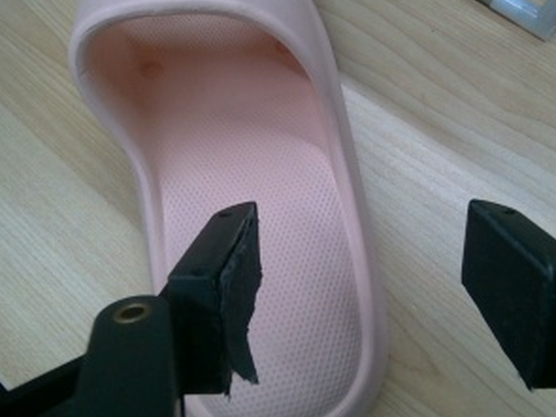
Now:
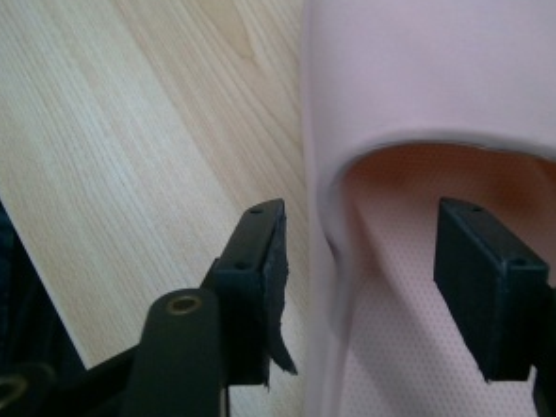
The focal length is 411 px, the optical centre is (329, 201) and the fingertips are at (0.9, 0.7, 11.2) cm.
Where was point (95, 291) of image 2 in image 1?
out of view
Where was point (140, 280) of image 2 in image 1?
[8, 255]
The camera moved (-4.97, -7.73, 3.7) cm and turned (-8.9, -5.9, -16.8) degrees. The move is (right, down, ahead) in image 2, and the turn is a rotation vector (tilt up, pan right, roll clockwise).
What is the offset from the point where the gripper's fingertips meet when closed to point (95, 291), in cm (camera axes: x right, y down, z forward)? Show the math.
In image 1: out of view, so can't triangulate
Depth ≈ 16.3 cm
Right of the camera = (x - centre x) · depth / focal length = (95 - 329) · 16.3 / 411 = -9.3 cm
Down from the camera = (y - centre y) · depth / focal length = (291 - 201) · 16.3 / 411 = 3.6 cm
Offset = (right, down, depth) - fingertips = (-9.3, 3.6, 16.3) - (0.9, 0.7, 11.2) = (-10.2, 2.9, 5.1) cm
Between the fingers? no
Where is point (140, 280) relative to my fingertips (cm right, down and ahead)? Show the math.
In image 1: (8, 255)
Lens distortion: small
Without the rotation = (8, 255) rotated by (8.9, 5.9, 16.8) degrees = (76, 107)
Shift in y = 107 - 280 = -173 px
Pixels from centre = 107 - 201 = -94 px
Depth = (focal length · move down - pixels from centre · move ahead) / shift = (411 · (-7.73) - (-94) · 3.7) / (-173) = (-3177.03 - (-347.8)) / (-173) = -2829.23 / (-173) = 16.4 cm
Right of the camera = (x - centre x) · depth / focal length = (140 - 329) · 16.4 / 411 = -7.5 cm
Down from the camera = (y - centre y) · depth / focal length = (280 - 201) · 16.4 / 411 = 3.2 cm
Offset = (right, down, depth) - fingertips = (-7.5, 3.2, 16.4) - (0.9, 0.7, 11.2) = (-8.4, 2.5, 5.2) cm
Between the fingers? no
